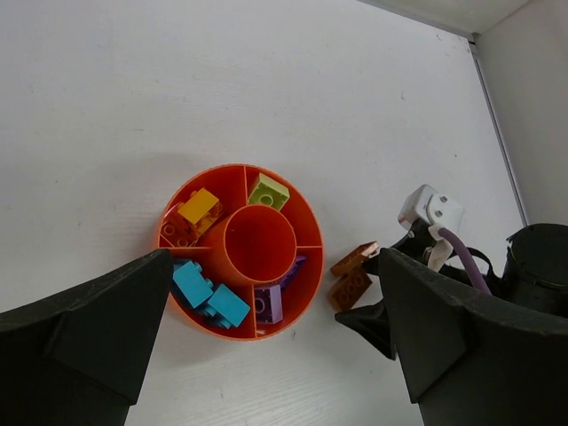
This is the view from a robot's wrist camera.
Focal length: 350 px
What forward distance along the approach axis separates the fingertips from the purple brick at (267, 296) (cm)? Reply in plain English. Measured along the approach axis, the fingertips are short of the purple brick at (267, 296) by 5.4cm.
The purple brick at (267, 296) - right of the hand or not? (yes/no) no
